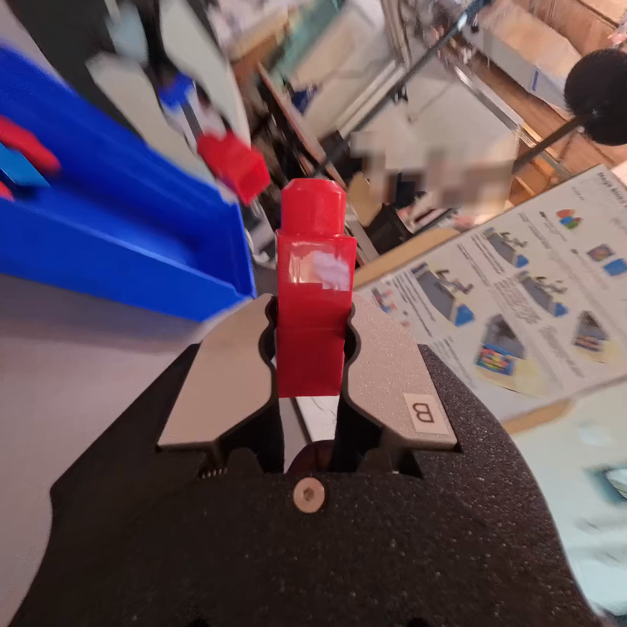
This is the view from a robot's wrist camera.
- When you look at this photo, can you tell me which of the two, pixel (481, 398) or pixel (257, 146), is positioned farther away from the camera that took it?
= pixel (257, 146)
- Give me the difference in range between pixel (130, 227) and pixel (60, 412), the first being farther. Report lengths in millimeters.
= 157
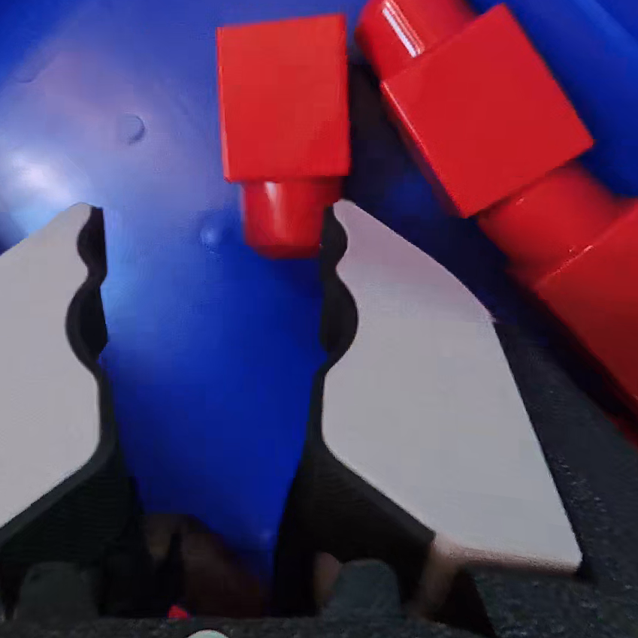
- When you look at this photo, can you tell me which of the two, pixel (27, 383) or pixel (574, 250), is positioned farther away from the camera that took it?
= pixel (574, 250)
- Give me the difference in range between pixel (582, 74) and pixel (607, 526), the first being farther. Report lengths in millimeters.
= 64
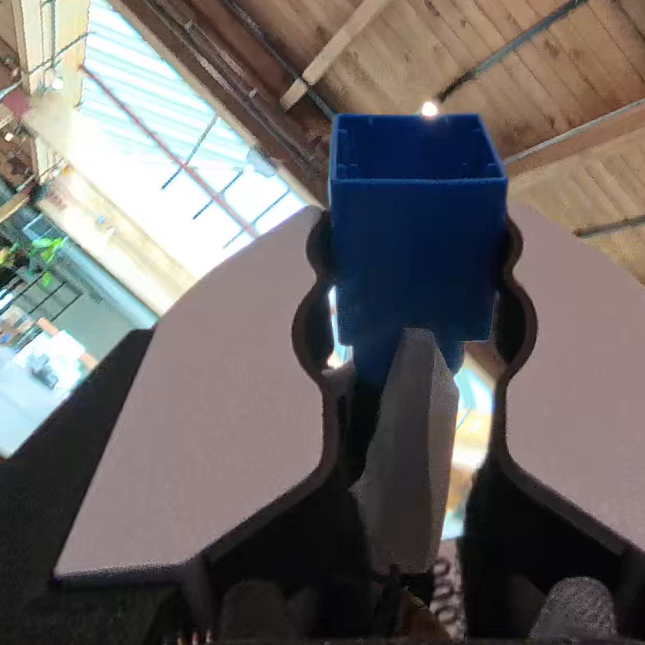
- When you look at this photo, can you tell me which of the two, pixel (421, 457) or pixel (333, 582), is positioned farther away from the camera that took it?
= pixel (333, 582)
- Give me the difference in range between pixel (570, 7) and pixel (7, 505), the first being farther. Report lengths in millimeters.
= 2438
